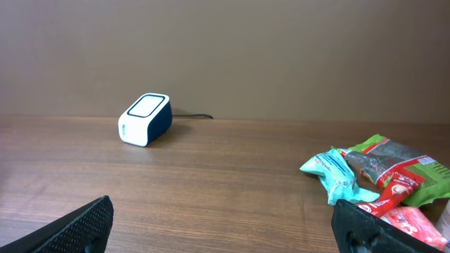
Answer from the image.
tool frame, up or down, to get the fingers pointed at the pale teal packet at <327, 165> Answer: Down
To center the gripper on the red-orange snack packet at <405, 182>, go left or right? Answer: Right
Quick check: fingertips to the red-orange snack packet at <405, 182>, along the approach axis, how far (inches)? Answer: 7.4 inches
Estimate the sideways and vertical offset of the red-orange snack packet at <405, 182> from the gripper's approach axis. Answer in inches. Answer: 10.1 inches right and 5.3 inches down
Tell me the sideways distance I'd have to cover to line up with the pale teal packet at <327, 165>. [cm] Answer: 16.4 centimeters right
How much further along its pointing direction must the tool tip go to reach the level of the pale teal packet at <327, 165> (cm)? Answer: 23.2 centimeters
